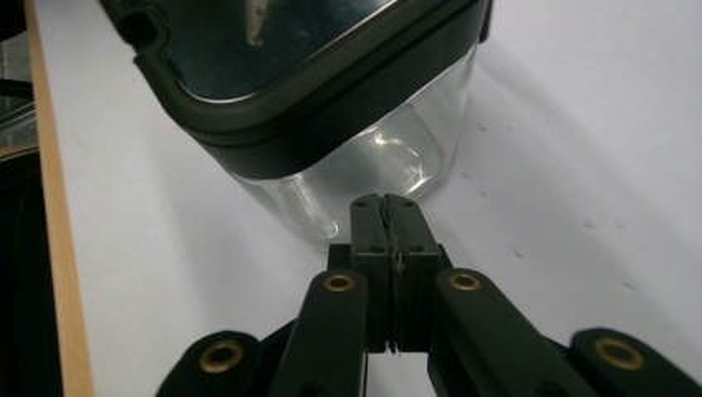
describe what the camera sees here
A black gripper points at a clear container with a dark-rimmed lid on a white surface that has a wood-coloured edge at left.
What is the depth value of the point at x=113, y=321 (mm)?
About 141 mm
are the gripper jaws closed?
Yes, they're shut together.
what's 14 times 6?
84
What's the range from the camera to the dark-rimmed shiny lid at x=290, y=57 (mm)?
About 65 mm
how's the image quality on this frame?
It's a bit soft and grainy, with dim lighting and some glare spots.
